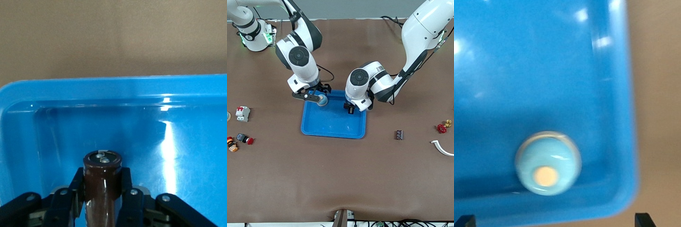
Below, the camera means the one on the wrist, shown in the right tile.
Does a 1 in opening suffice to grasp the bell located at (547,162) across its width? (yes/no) No
